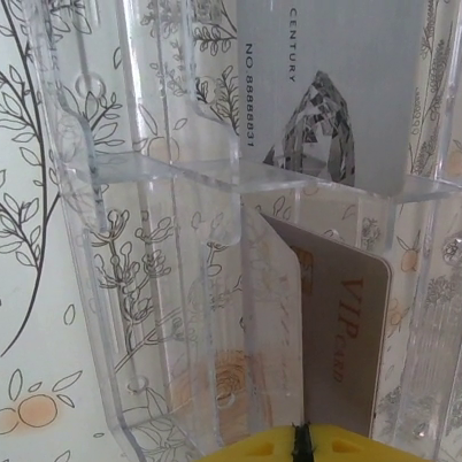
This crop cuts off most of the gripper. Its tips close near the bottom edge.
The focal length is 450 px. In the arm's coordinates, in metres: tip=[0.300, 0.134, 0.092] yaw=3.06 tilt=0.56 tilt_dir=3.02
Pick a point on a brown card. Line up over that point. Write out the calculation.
Brown card: pixel (351, 333)
Going straight down, the gripper lands at: (173, 293)
Gap right in the picture ≈ 0.023 m
Gap up in the picture ≈ 0.013 m, ignoring height (the point only appears below the landing spot because of the viewpoint)
Picture right, in the arm's axes = (cos(yaw), sin(yaw)) = (cos(3.06), sin(3.06)) = (-0.997, 0.082)
Picture up, in the arm's axes = (-sin(yaw), cos(yaw)) = (-0.082, -0.997)
Move = gap right × picture right + gap up × picture up = 0.023 × (-0.997, 0.082) + 0.013 × (-0.082, -0.997) = (-0.024, -0.011) m
Target = tip + move = (0.300, 0.134) + (-0.024, -0.011) = (0.276, 0.123) m
Distance to move = √((-0.024)² + (-0.011)²) = 0.026 m
Lined up to begin with (within 0.02 m)? 0.026 ≥ 0.02, so no
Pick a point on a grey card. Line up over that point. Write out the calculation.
Grey card: pixel (339, 81)
Going straight down, the gripper lands at: (173, 293)
Gap right in the picture ≈ 0.023 m
Gap up in the picture ≈ 0.069 m
Picture right, in the arm's axes = (cos(yaw), sin(yaw)) = (cos(3.06), sin(3.06)) = (-0.997, 0.082)
Picture up, in the arm's axes = (-sin(yaw), cos(yaw)) = (-0.082, -0.997)
Move = gap right × picture right + gap up × picture up = 0.023 × (-0.997, 0.082) + 0.069 × (-0.082, -0.997) = (-0.029, -0.067) m
Target = tip + move = (0.300, 0.134) + (-0.029, -0.067) = (0.271, 0.067) m
Distance to move = √((-0.029)² + (-0.067)²) = 0.073 m
Lined up to begin with (within 0.02 m)? 0.073 ≥ 0.02, so no
